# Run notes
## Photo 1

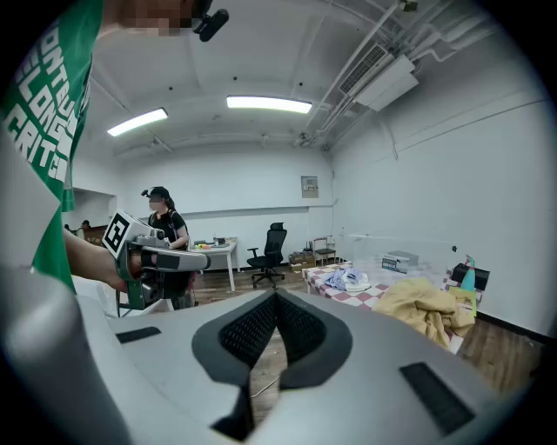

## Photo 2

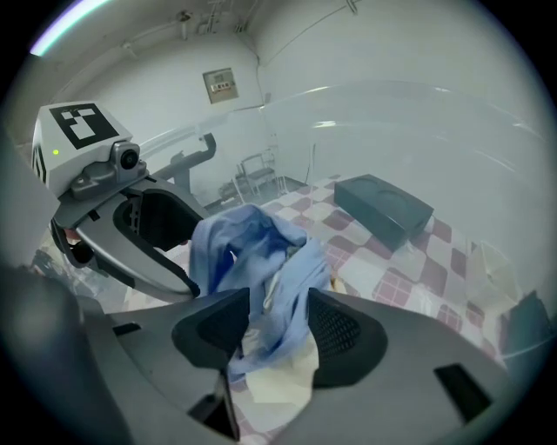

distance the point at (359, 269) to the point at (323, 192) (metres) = 0.3
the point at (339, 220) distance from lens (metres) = 0.3
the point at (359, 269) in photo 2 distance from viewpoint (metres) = 0.2
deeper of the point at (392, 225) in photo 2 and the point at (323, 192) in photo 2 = point at (323, 192) in photo 2
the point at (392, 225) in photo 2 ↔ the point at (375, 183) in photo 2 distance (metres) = 0.2
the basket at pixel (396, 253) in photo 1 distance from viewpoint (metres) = 0.6
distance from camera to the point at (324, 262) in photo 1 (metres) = 3.0
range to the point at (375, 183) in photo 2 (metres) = 0.3
